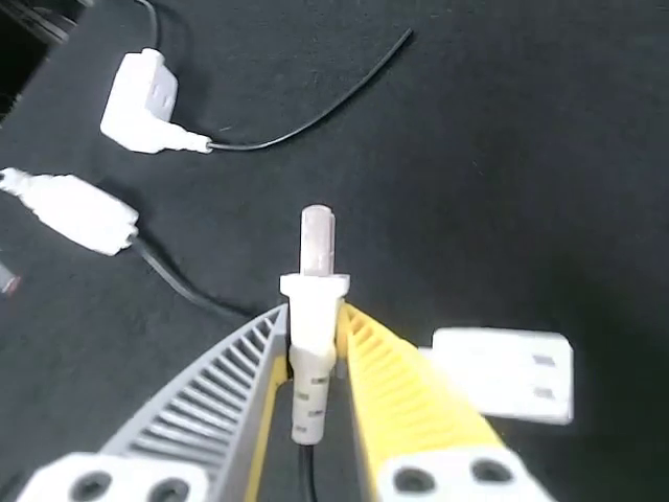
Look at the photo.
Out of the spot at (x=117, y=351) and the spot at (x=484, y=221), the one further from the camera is the spot at (x=117, y=351).
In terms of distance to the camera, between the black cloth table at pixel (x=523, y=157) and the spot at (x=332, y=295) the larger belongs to the black cloth table at pixel (x=523, y=157).
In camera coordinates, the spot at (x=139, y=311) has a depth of 253 millimeters.
